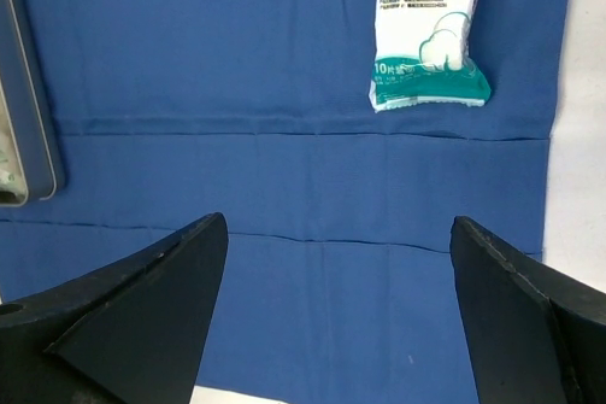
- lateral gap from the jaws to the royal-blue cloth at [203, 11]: left: 8cm
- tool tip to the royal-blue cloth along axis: 16cm
